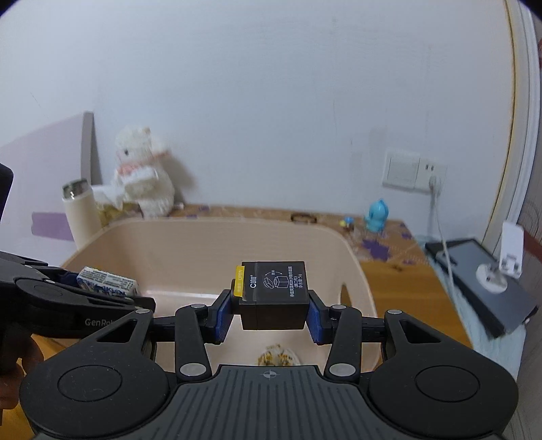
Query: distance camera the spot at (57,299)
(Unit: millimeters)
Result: I'd estimate 92 mm.
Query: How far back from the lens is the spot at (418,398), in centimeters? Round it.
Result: 4 cm or so.
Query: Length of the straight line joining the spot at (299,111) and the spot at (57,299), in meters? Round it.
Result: Roughly 0.53 m.
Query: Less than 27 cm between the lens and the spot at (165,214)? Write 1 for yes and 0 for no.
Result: 0
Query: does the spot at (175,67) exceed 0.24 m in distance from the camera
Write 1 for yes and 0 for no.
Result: 1
